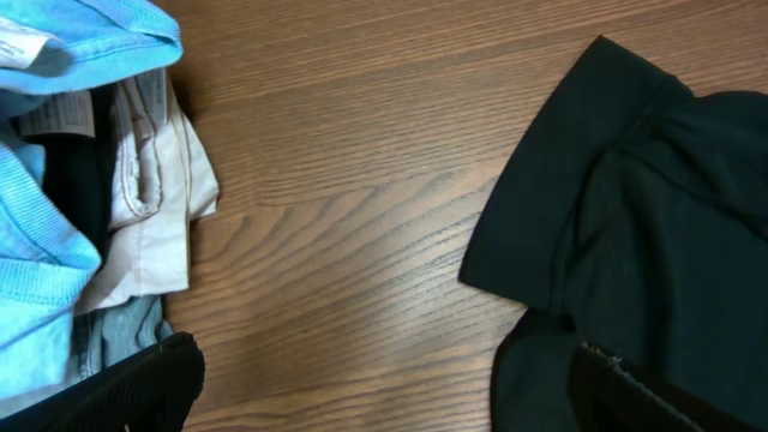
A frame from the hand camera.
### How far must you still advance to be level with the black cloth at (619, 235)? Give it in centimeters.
about 16.5 cm

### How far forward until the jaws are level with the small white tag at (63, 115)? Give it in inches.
about 5.0 in

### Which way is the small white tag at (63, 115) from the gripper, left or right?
left

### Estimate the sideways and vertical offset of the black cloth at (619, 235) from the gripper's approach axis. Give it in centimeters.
16.3 cm right and 5.8 cm down

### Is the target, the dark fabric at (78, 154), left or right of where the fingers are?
left

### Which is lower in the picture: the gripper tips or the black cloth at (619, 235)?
the gripper tips

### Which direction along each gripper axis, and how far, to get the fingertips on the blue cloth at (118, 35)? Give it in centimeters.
13.9 cm left, 6.9 cm up and 15.2 cm forward

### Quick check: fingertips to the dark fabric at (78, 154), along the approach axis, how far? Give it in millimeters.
about 126 mm

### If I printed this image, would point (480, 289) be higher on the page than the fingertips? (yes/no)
yes

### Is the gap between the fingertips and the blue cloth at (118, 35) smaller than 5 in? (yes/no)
no

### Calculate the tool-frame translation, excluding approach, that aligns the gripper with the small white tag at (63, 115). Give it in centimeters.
16.4 cm left and 3.2 cm up

